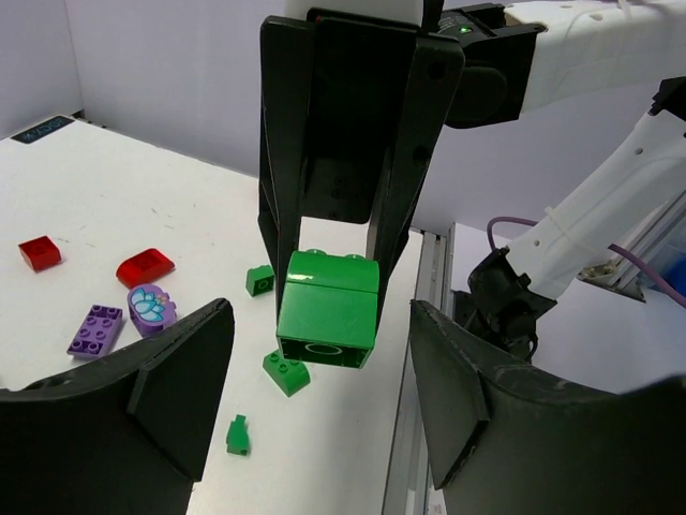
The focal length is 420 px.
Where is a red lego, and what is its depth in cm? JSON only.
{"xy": [148, 265], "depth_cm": 51.9}
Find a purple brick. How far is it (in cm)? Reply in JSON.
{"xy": [93, 340], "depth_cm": 43.1}
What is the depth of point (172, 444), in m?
0.094
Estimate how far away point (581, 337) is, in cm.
63.1
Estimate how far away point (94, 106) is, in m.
0.810
